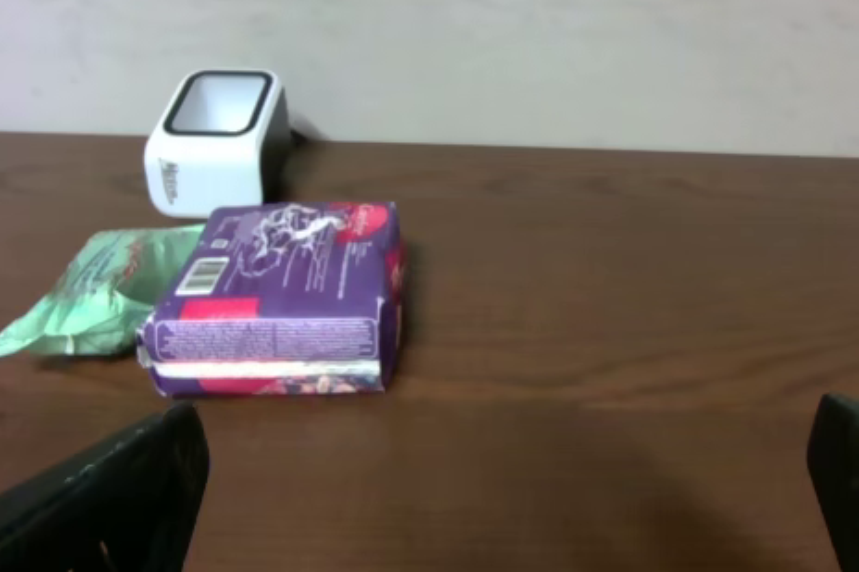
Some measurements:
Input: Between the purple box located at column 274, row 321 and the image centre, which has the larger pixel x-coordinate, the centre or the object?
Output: the centre
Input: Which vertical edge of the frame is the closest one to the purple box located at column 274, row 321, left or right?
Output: left
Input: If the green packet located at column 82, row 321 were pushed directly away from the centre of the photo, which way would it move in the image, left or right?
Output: left
